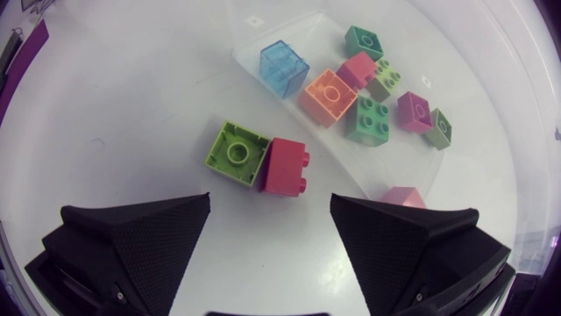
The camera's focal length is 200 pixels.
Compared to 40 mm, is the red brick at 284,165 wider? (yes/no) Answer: No.
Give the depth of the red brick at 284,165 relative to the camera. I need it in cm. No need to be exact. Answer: 11 cm.
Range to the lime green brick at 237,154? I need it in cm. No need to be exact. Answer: 12 cm.
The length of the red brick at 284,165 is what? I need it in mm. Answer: 31 mm.
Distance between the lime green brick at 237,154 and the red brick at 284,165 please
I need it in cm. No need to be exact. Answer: 3 cm.
